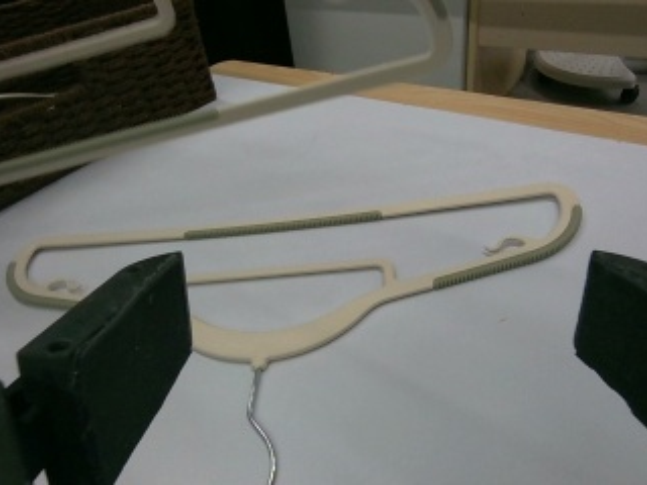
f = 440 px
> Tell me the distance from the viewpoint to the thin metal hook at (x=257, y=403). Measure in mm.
221 millimetres.
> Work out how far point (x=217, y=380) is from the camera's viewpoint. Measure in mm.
236 millimetres.
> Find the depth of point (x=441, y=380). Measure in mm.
214 millimetres.
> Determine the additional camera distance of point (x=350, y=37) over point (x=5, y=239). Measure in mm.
1259 millimetres.
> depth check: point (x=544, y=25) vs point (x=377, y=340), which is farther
Point (x=544, y=25).
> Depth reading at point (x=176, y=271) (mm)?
84 millimetres.
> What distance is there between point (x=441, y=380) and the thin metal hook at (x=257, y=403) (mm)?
92 millimetres.
